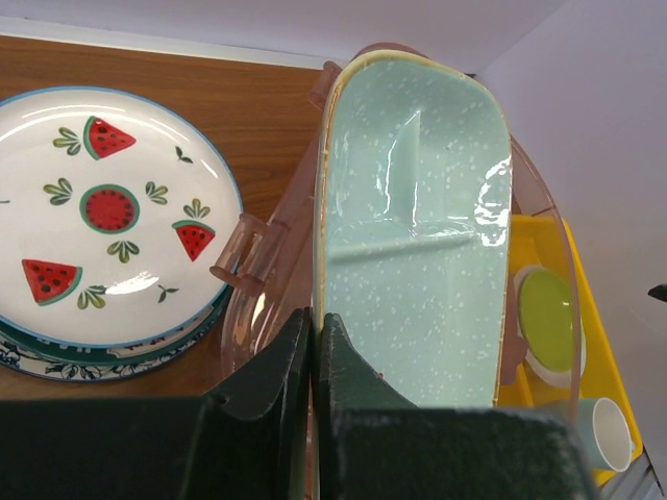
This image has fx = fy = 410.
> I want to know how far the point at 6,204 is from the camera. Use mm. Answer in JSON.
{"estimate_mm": 279}
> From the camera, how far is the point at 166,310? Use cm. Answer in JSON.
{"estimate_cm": 32.0}
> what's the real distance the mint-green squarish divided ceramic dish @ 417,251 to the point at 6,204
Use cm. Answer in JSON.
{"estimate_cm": 28.3}
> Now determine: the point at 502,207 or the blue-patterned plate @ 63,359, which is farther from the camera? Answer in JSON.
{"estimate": "blue-patterned plate @ 63,359"}
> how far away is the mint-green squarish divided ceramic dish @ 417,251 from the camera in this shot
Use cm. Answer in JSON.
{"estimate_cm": 19.2}
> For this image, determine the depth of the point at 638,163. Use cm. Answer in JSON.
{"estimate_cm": 63.4}
